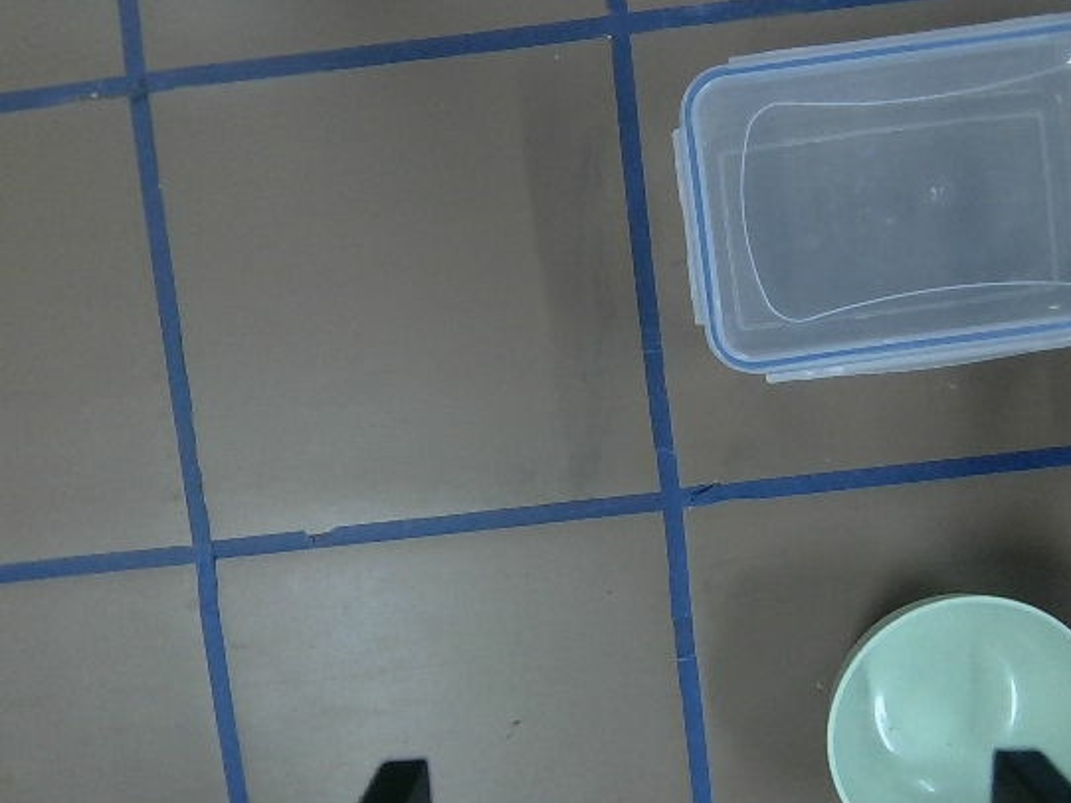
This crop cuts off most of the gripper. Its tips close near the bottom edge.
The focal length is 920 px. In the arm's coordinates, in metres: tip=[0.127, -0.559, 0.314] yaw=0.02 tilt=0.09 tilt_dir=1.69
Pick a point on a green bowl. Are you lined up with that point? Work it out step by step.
Green bowl: at (961, 679)
Spot straight below the gripper: (669, 540)
Offset right in the image ≈ 0.150 m
Offset up in the image ≈ -0.075 m
Image right, in the arm's axes = (cos(yaw), sin(yaw)) = (cos(0.02), sin(0.02)) = (1.000, 0.020)
Image up, in the arm's axes = (-sin(yaw), cos(yaw)) = (-0.020, 1.000)
Move = offset right × image right + offset up × image up = 0.150 × (1.000, 0.020) + (-0.075) × (-0.020, 1.000) = (0.151, -0.072) m
New position = tip + move = (0.127, -0.559) + (0.151, -0.072) = (0.278, -0.631) m
Length of the move = √(0.151² + (-0.072)²) = 0.167 m
Lined up (within 0.02 m)? 0.167 ≥ 0.02, so no
